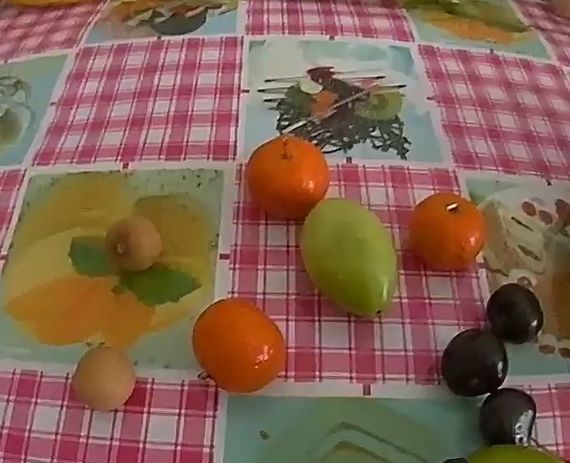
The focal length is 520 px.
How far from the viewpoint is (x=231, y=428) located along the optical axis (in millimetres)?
190

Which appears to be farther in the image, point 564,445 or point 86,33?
point 86,33

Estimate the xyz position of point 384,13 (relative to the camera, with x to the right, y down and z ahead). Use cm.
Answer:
(7.9, -16.8, 36.6)

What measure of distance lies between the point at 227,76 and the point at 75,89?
0.335 feet

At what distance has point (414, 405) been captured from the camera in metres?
0.20

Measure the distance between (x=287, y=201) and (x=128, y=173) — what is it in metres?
0.09

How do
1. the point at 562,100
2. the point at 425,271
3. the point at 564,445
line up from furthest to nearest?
the point at 562,100, the point at 425,271, the point at 564,445

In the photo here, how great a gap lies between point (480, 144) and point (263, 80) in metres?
0.14

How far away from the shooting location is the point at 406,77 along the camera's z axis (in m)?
0.32

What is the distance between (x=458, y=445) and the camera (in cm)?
18.7

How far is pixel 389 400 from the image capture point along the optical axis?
19.9 cm

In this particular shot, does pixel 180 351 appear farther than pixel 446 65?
No

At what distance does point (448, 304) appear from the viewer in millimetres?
227

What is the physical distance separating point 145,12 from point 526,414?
37.1 cm

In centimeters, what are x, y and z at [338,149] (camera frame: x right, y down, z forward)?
(3.0, -4.6, 28.2)

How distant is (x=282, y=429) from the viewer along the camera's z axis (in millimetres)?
190

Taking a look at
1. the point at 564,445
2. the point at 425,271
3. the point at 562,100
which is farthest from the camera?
the point at 562,100

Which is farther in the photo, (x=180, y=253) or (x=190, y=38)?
(x=190, y=38)

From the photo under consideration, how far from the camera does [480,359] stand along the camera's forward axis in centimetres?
18.8

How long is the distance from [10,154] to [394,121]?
232 mm

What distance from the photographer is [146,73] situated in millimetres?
321

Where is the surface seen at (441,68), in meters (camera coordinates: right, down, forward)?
(0.109, -0.114, 0.331)

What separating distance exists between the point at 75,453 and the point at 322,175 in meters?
0.16
